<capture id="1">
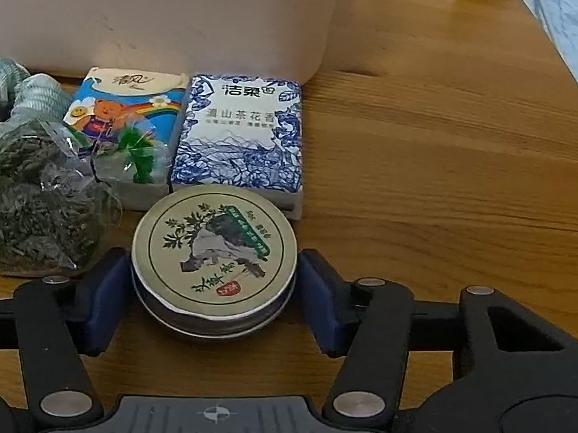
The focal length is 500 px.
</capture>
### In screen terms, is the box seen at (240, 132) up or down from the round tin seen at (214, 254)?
up

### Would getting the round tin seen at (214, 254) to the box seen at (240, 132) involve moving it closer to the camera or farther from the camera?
farther

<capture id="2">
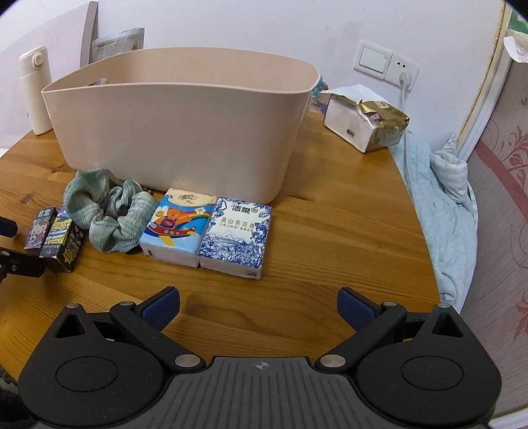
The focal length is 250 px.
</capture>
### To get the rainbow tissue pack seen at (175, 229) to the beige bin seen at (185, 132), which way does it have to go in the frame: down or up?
up

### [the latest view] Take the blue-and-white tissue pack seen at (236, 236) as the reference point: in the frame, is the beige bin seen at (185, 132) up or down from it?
up

